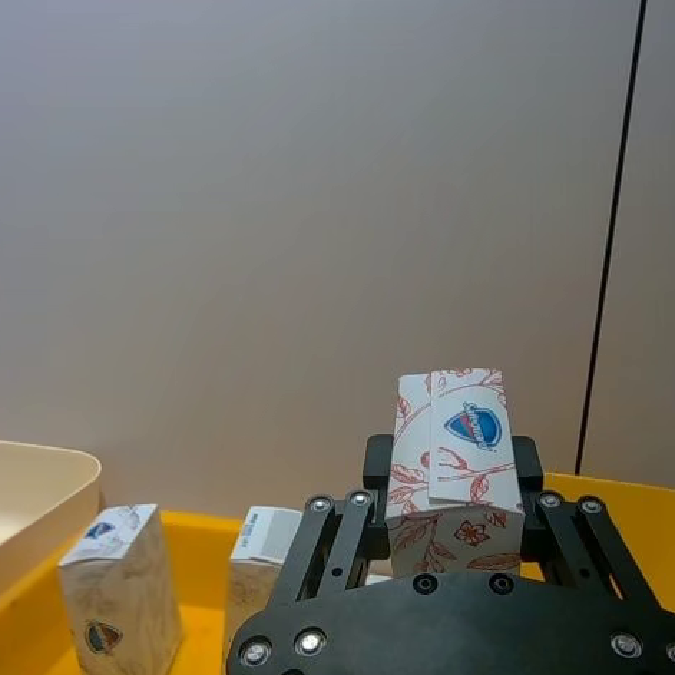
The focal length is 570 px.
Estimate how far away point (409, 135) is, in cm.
40.8
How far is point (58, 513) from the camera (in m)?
0.404
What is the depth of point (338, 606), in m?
0.116
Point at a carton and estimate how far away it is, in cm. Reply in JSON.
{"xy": [116, 576], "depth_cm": 30.7}
